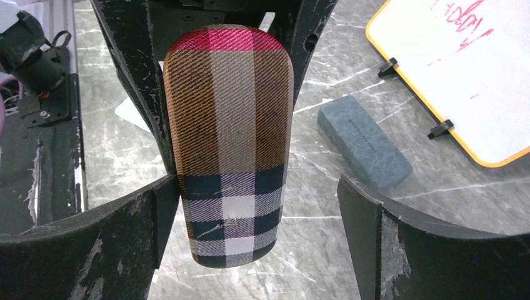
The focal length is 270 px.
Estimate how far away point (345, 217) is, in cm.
13.4
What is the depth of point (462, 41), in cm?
42.2
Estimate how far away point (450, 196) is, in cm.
40.2
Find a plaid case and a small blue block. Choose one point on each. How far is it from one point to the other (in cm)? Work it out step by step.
Plaid case: pixel (229, 84), depth ≈ 11.8 cm
Small blue block: pixel (378, 162), depth ≈ 39.2 cm
Gap across the image ≈ 18.1 cm
Depth gap = 39.2 − 11.8 = 27.4 cm
Distance = √(gap across the image² + depth gap²) = √(18.1² + 27.4²) = 32.8 cm
